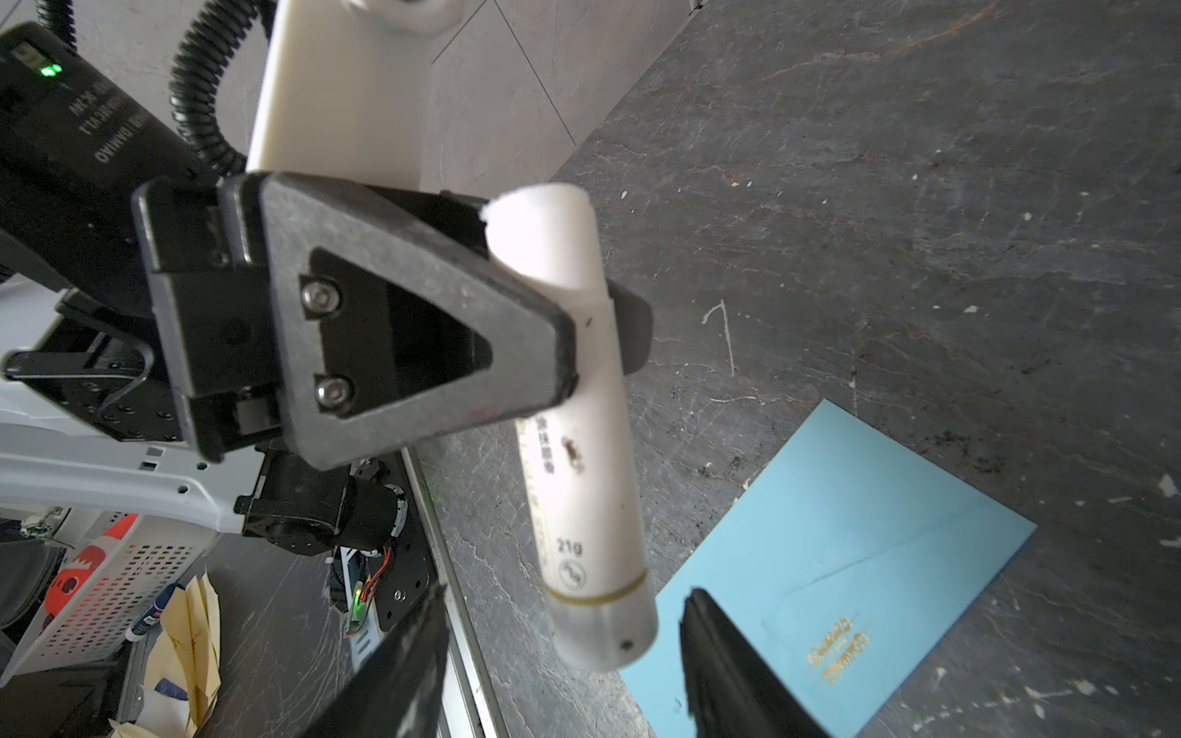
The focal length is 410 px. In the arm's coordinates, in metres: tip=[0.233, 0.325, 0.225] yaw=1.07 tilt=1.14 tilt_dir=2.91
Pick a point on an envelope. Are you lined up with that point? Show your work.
Envelope: pixel (862, 563)
Spot straight below the gripper: (560, 605)
Offset right in the picture ≈ 0.075 m
Offset up in the picture ≈ 0.033 m
Picture right, in the arm's axes = (cos(yaw), sin(yaw)) = (cos(1.07), sin(1.07)) = (0.480, 0.877)
Picture up, in the arm's axes = (-sin(yaw), cos(yaw)) = (-0.877, 0.480)
Move = offset right × picture right + offset up × picture up = 0.075 × (0.480, 0.877) + 0.033 × (-0.877, 0.480) = (0.007, 0.082) m
Target = tip + move = (0.233, 0.325) + (0.007, 0.082) = (0.240, 0.407) m
Length of the move = √(0.007² + 0.082²) = 0.082 m
Lined up (within 0.02 m)? 0.082 ≥ 0.02, so no
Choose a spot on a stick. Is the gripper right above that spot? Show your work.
Stick: pixel (574, 461)
Spot straight below the gripper: (560, 605)
Offset right in the picture ≈ 0.019 m
Offset up in the picture ≈ 0.020 m
Picture right, in the arm's axes = (cos(yaw), sin(yaw)) = (cos(1.07), sin(1.07)) = (0.480, 0.877)
Picture up, in the arm's axes = (-sin(yaw), cos(yaw)) = (-0.877, 0.480)
Move = offset right × picture right + offset up × picture up = 0.019 × (0.480, 0.877) + 0.020 × (-0.877, 0.480) = (-0.008, 0.026) m
Target = tip + move = (0.233, 0.325) + (-0.008, 0.026) = (0.225, 0.351) m
Length of the move = √((-0.008)² + 0.026²) = 0.027 m
Lined up (within 0.02 m)? 0.027 ≥ 0.02, so no
